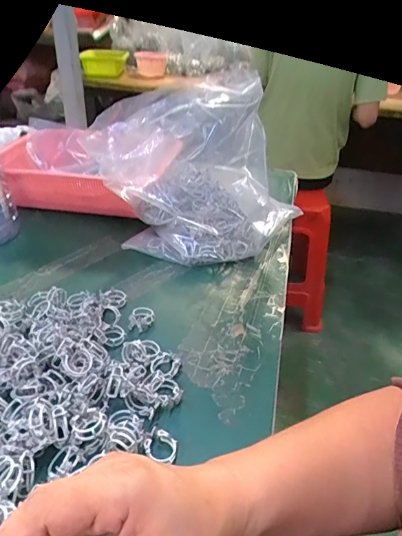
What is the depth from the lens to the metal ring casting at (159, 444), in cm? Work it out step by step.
Opposite edges: (156, 426), (156, 461)
Physical size parallel to the image plane ~ 2.8 cm
Size in pixels = 461 - 426 = 35 px
Focal length ~ 410 px
Depth = focal length * physical size / size in pixels = 410 * 2.8 / 35 = 32.8 cm
